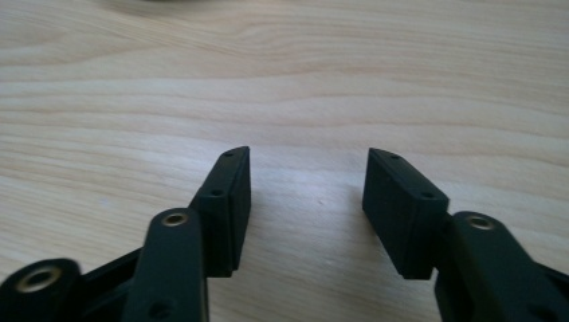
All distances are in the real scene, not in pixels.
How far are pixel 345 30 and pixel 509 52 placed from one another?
8.5cm

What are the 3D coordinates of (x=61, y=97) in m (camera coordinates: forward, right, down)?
(0.138, -0.106, -0.030)

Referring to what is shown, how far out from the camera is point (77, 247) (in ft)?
0.347

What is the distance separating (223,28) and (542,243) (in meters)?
0.172

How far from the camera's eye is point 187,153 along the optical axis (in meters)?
0.123

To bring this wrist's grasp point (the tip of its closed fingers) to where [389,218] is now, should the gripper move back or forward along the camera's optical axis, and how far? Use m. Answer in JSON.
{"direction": "back", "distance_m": 0.033}

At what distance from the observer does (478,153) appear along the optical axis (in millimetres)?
123

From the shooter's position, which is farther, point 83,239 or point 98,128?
point 98,128

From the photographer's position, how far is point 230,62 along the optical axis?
14.8 cm

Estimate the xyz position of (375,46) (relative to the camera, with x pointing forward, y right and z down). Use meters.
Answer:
(0.153, 0.048, -0.060)

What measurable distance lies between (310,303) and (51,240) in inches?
3.81

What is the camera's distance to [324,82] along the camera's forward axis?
0.141m

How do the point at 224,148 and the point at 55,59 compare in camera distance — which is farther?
the point at 55,59

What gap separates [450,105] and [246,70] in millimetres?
98

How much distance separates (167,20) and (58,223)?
11.7 centimetres

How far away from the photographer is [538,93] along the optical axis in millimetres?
138

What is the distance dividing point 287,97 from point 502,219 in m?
0.100

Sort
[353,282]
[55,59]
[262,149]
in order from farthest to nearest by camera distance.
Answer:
[55,59]
[262,149]
[353,282]

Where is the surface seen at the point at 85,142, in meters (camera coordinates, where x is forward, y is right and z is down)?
(0.126, -0.086, -0.008)

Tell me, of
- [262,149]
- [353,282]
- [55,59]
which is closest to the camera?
[353,282]

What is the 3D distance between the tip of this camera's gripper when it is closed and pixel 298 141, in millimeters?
20

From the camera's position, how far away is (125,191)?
116 millimetres

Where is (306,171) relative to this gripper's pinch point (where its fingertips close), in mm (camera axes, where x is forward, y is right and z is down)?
(7, 0, -2)

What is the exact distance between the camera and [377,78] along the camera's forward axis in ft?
0.466

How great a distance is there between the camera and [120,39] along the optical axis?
6.15 inches

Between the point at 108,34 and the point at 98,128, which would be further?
the point at 108,34

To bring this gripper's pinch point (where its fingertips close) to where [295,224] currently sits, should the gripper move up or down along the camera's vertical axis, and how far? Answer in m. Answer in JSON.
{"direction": "down", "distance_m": 0.017}
